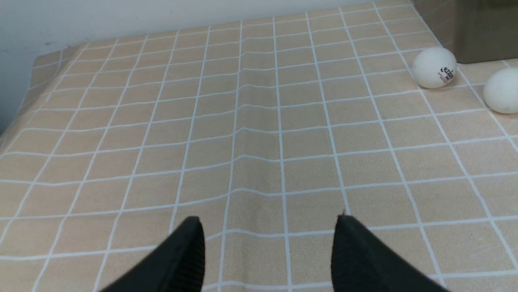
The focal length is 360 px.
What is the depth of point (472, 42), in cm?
37.0
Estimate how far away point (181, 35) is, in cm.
54.4
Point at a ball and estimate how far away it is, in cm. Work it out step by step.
Location: (434, 68)
Opposite edges: (434, 47), (434, 88)
Size in pixels = 88 - 47 = 41 px
Physical size ≈ 3.9 cm
Distance = focal length * physical size / size in pixels = 360 * 3.9 / 41 = 34.2 cm
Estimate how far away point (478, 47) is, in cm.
37.4
